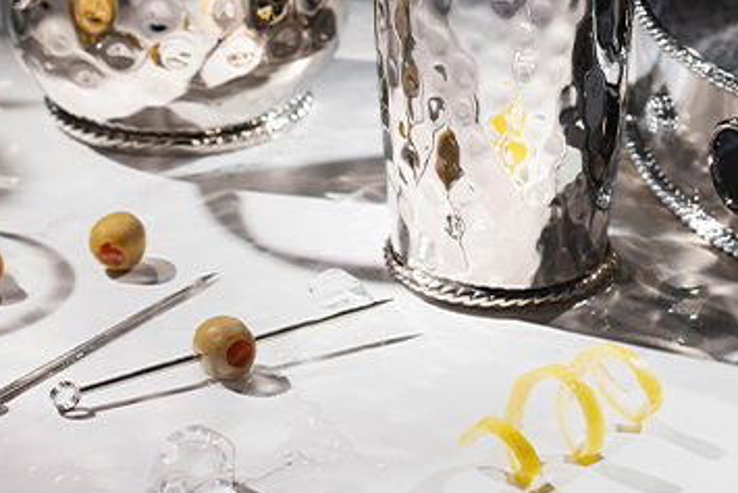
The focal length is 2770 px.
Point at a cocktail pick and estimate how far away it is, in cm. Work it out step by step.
Location: (206, 350)
Edges: (53, 400), (385, 300)
Span in the image = √((385 − 53)² + (400 − 300)²) = 347 px
Real span ≈ 10.3 cm
Distance = focal length × real span ÷ span in the image = 2770 × 10.3 ÷ 347 = 82.2 cm
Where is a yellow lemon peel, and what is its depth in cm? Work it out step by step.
Location: (581, 398)
Edges: (460, 444), (651, 371)
Span in the image = √((651 − 460)² + (444 − 371)²) = 204 px
Real span ≈ 5.9 cm
Distance = focal length × real span ÷ span in the image = 2770 × 5.9 ÷ 204 = 80.1 cm
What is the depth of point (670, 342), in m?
0.848
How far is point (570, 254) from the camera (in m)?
0.863
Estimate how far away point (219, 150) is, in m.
0.961
